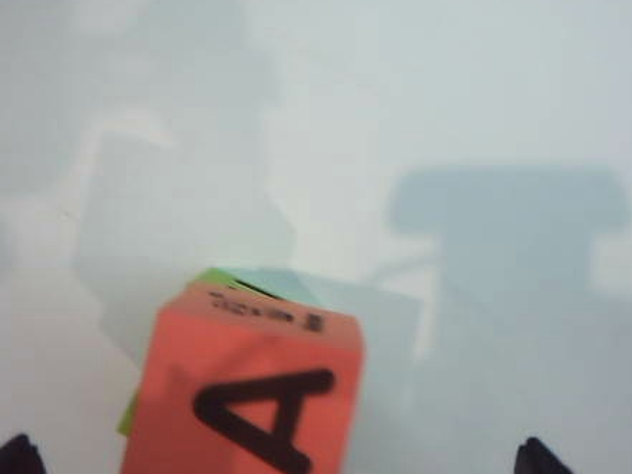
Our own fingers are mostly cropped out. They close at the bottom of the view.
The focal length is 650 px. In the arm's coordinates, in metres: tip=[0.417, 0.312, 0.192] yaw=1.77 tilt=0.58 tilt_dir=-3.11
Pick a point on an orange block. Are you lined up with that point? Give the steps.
Orange block: pixel (248, 395)
Where the gripper would land: (280, 377)
Gap right in the picture ≈ -0.007 m
Gap up in the picture ≈ -0.005 m
Picture right, in the arm's axes = (cos(yaw), sin(yaw)) = (cos(1.77), sin(1.77)) = (-0.198, 0.980)
Picture up, in the arm's axes = (-sin(yaw), cos(yaw)) = (-0.980, -0.198)
Move = gap right · picture right + gap up · picture up = -0.007 · (-0.198, 0.980) + (-0.005) · (-0.980, -0.198) = (0.006, -0.006) m
Goal = tip + move = (0.417, 0.312) + (0.006, -0.006) = (0.423, 0.306) m
Distance to move = √(0.006² + (-0.006)²) = 0.008 m
Lined up (within 0.02 m)? 0.008 < 0.02, so yes
